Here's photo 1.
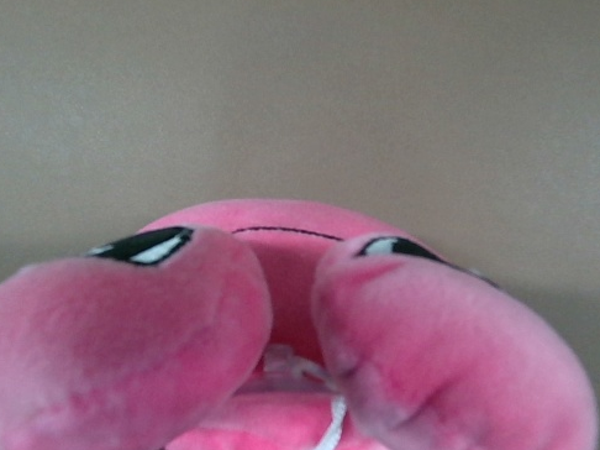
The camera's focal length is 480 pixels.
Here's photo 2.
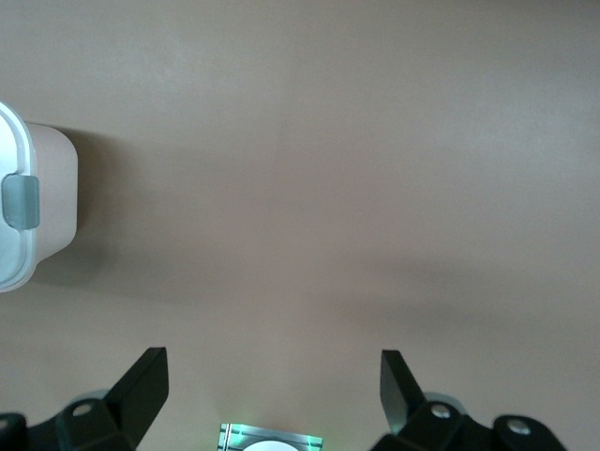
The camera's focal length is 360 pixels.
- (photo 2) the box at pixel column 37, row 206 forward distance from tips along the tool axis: 282 mm
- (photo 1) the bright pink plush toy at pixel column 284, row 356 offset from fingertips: left 0 mm; up 41 mm; back 31 mm
